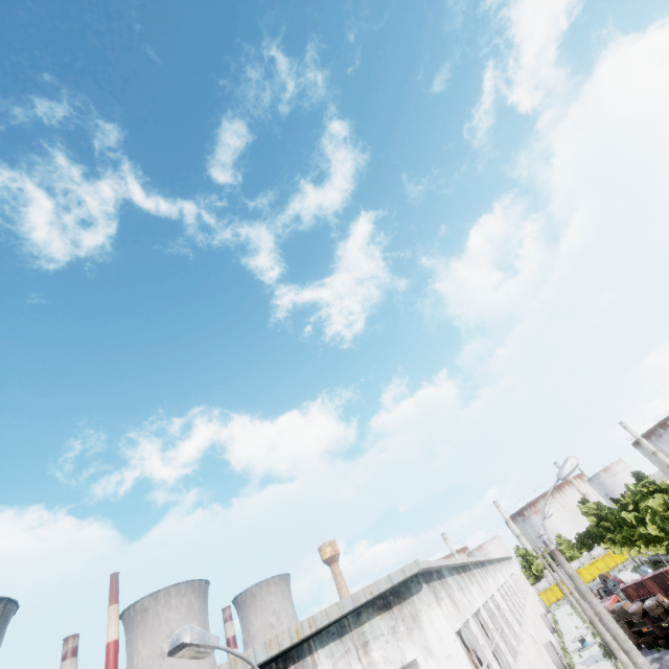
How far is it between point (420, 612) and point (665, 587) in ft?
114

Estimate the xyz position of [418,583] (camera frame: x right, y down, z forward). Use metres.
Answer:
(2.97, 8.79, 11.79)

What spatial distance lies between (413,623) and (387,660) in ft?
4.66

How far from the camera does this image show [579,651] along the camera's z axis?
116ft

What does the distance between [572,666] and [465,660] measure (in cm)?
3625

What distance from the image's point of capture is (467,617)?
14.0m

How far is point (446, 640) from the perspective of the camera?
1073 centimetres

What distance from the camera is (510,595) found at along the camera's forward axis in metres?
30.2

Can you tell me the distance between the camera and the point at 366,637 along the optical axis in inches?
461

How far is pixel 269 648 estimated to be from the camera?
12.3 meters

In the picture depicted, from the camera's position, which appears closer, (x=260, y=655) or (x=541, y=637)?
(x=260, y=655)

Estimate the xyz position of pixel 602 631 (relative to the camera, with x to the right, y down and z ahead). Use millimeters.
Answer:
(15893, 17628, 19828)

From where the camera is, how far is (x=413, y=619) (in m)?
11.4

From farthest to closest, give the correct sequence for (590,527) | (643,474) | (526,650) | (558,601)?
(558,601) → (590,527) → (643,474) → (526,650)

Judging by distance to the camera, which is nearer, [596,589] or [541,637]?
[541,637]

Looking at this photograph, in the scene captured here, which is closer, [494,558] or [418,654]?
[418,654]

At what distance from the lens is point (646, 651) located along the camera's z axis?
26953mm

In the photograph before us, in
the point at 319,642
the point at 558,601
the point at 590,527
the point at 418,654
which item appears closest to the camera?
the point at 418,654

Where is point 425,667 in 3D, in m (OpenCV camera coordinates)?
(2.91, 10.59, 10.64)

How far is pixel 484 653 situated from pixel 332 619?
6.92 m

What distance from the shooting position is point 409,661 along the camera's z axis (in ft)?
35.7

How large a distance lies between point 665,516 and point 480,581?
23.8 metres

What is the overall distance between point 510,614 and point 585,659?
1919 centimetres
